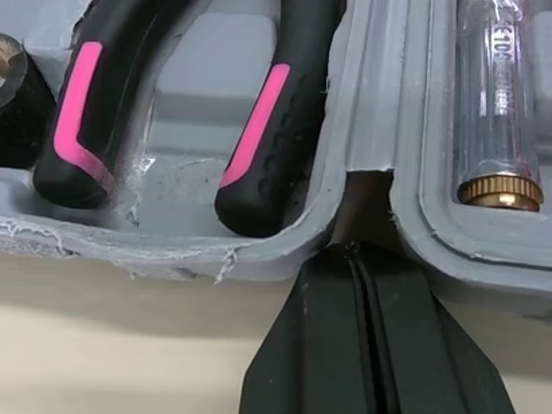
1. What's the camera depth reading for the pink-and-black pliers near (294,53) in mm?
107 millimetres.
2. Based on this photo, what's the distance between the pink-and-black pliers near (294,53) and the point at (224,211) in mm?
36 millimetres.
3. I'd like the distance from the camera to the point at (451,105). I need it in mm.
95 millimetres.
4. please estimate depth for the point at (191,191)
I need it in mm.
113 millimetres.
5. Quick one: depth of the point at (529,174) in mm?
88 millimetres.
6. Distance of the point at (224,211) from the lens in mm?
96 millimetres.
